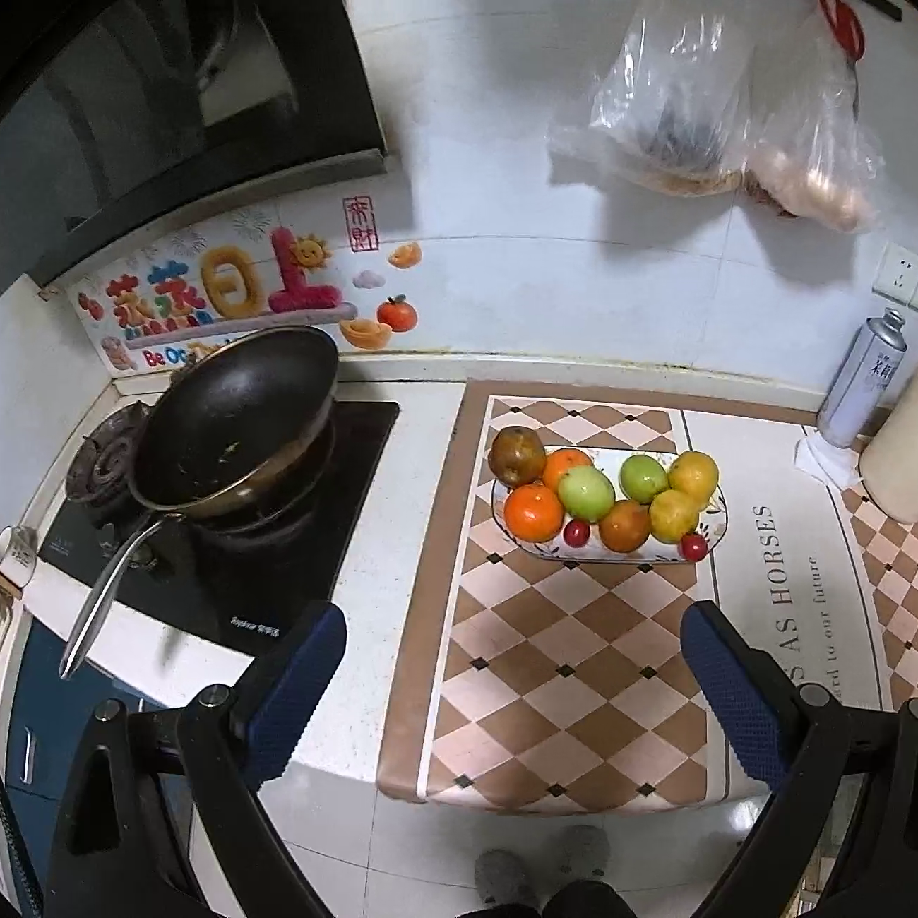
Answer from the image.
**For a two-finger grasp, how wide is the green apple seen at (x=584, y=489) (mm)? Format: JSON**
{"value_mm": 58}

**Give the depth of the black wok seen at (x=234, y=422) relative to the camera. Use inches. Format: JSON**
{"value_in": 20.5}

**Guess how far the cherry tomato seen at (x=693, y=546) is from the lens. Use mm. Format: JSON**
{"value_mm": 413}

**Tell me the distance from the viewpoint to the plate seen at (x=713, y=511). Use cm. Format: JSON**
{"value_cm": 47.4}

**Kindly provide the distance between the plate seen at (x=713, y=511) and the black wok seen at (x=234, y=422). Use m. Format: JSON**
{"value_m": 0.646}

